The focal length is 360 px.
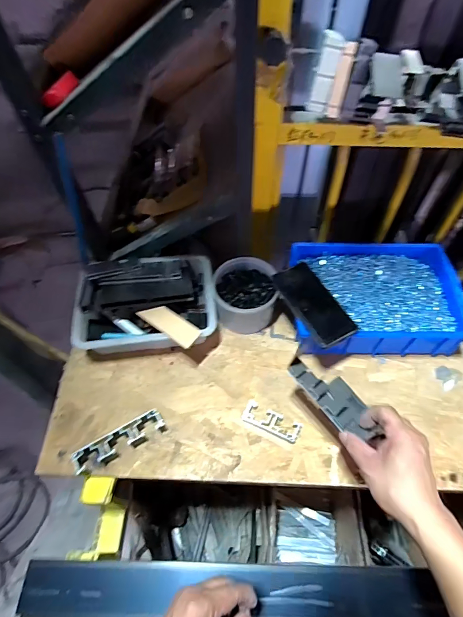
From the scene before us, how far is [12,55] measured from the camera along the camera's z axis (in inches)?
16.98

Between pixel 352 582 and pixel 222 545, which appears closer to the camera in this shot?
pixel 352 582

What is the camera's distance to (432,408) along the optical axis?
59.6cm

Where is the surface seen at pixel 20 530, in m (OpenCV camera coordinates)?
(-0.772, 0.819, 1.356)

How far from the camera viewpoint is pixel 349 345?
616mm

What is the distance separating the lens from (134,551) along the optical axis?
106.3cm

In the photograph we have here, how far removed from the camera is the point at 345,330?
580mm

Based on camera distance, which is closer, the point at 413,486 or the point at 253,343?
the point at 413,486

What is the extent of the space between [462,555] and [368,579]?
0.20m

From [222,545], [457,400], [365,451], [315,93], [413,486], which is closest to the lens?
[413,486]

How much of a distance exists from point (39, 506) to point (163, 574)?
116.9cm

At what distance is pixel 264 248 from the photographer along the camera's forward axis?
0.87m

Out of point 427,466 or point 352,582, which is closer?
point 427,466

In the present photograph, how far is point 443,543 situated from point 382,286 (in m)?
0.43

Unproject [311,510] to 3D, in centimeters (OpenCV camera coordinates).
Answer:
(23.1, 57.8, 101.4)

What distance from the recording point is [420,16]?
21.18 inches

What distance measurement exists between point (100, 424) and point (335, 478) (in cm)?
38.1

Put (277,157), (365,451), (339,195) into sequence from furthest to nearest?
(339,195)
(277,157)
(365,451)

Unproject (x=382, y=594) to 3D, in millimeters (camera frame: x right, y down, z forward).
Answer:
(205, 387, 470)

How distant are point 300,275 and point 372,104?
281 millimetres

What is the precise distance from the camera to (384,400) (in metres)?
0.60

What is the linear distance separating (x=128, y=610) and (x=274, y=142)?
751mm

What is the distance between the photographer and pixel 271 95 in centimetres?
59.1
